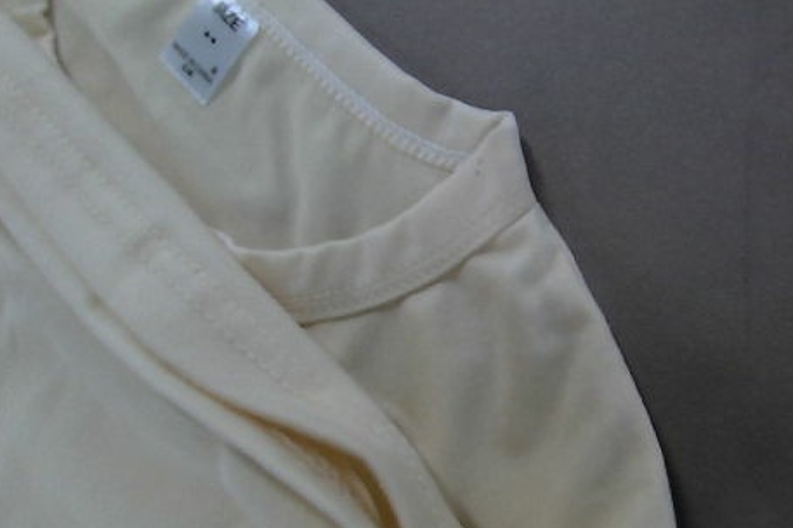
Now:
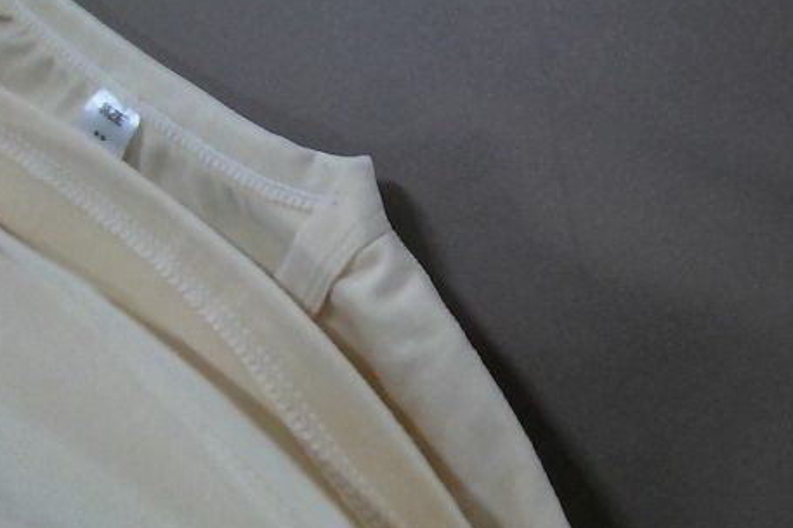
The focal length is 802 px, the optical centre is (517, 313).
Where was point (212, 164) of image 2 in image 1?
[335, 95]
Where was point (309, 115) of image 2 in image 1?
[463, 62]
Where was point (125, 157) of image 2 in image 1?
[233, 67]
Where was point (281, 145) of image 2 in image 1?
[423, 89]
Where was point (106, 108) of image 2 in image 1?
[222, 8]
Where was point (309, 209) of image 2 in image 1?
[443, 167]
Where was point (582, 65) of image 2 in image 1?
out of view
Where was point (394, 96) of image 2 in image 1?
[570, 59]
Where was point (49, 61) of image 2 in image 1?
out of view
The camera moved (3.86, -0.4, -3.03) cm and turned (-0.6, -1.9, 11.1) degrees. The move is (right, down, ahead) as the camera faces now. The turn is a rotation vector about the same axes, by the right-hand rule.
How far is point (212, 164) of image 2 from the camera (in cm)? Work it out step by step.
Match in image 1: (335, 95)
Lens distortion: small
Without the rotation = (335, 95) rotated by (0.6, 1.9, -11.1) degrees = (323, 124)
Parallax in x = 323 - 212 = 111 px
Pixels from centre = 323 - 517 = -194 px
Depth = (focal length × move right - pixels from centre × move ahead) / parallax = (802 × 3.86 - (-194) × (-3.03)) / 111 = (3095.72 - 587.82) / 111 = 2507.9 / 111 = 22.6 cm
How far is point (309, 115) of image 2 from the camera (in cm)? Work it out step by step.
Match in image 1: (463, 62)
Lens distortion: small
Without the rotation = (463, 62) rotated by (0.6, 1.9, -11.1) degrees = (441, 66)
Parallax in x = 441 - 309 = 132 px
Pixels from centre = 441 - 517 = -76 px
Depth = (focal length × move right - pixels from centre × move ahead) / parallax = (802 × 3.86 - (-76) × (-3.03)) / 132 = (3095.72 - 230.28) / 132 = 2865.44 / 132 = 21.7 cm
